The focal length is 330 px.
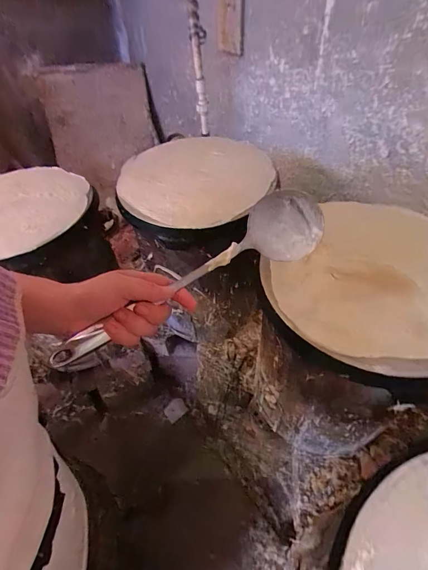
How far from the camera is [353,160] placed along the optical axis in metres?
1.02

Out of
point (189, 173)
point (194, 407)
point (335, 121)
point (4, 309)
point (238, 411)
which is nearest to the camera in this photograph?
point (4, 309)

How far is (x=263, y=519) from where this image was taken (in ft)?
3.44

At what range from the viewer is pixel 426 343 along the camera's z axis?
463 mm

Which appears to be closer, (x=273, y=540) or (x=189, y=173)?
(x=189, y=173)

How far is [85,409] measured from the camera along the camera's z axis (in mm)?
1194

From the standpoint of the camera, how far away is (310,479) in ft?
2.65

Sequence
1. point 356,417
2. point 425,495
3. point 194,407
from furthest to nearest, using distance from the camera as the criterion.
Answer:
point 194,407
point 356,417
point 425,495

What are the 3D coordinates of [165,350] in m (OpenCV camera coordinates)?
(-0.167, 0.229, 1.146)

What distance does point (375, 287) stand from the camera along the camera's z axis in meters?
0.56

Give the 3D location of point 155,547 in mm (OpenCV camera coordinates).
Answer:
(-188, 839, 1056)

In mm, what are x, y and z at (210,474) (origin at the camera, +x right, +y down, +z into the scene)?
(-11, 675, 1177)

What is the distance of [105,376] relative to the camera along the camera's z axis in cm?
122.0

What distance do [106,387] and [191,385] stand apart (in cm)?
31.9

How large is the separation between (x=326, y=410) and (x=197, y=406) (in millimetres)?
758

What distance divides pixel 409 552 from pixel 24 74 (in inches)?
88.09

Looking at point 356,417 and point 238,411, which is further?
point 238,411

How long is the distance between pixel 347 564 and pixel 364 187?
974mm

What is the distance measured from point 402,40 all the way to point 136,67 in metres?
1.39

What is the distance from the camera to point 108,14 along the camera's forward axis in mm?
1741

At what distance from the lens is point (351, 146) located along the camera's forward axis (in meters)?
0.99

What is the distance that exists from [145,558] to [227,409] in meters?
0.51

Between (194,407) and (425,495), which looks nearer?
(425,495)
